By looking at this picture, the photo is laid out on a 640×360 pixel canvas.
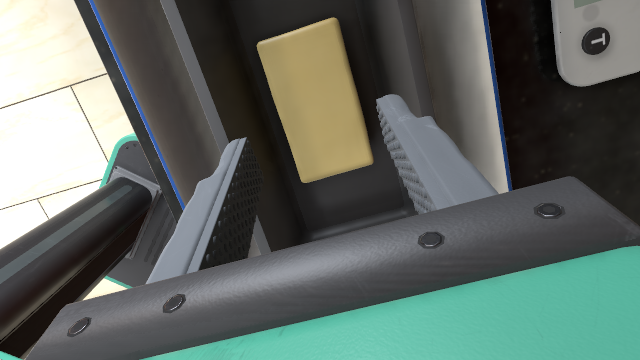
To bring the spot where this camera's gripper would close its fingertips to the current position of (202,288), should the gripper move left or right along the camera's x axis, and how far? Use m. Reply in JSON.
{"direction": "left", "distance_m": 0.022}

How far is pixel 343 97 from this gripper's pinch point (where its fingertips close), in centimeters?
7.4

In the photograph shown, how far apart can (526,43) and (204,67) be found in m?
0.230

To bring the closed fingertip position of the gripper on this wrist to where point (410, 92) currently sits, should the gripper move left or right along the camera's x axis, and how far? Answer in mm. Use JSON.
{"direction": "right", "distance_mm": 56}

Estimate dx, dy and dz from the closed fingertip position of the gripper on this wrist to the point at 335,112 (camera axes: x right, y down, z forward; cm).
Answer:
(1.2, -2.5, 6.7)

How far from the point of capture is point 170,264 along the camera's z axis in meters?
0.105

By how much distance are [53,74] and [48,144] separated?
0.766ft

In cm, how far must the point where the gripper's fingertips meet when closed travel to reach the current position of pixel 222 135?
7.1

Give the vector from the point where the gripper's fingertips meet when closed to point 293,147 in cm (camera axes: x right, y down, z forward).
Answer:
(-1.7, -0.3, 7.5)

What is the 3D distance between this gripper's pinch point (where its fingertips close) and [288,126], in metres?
0.075

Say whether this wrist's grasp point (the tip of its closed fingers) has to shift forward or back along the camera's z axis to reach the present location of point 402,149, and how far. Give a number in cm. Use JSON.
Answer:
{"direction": "back", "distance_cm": 5.7}

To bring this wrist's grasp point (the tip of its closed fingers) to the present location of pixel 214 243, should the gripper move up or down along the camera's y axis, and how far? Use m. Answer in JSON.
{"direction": "down", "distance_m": 0.039}

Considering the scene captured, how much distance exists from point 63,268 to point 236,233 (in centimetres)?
69.7

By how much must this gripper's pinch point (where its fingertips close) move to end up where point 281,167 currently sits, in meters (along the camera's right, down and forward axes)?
(-0.029, 0.009, 0.117)

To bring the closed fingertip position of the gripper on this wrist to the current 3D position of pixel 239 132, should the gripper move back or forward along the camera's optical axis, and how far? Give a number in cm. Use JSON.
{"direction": "forward", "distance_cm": 6.0}

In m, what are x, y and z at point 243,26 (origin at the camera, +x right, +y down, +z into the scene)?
(-0.055, -0.110, 0.270)

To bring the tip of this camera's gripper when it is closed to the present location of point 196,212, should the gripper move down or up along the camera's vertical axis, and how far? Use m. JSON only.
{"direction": "down", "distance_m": 0.030}

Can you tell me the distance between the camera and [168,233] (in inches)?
41.99

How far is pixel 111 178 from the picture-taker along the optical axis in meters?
1.007

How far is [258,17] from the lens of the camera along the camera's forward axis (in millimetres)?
268
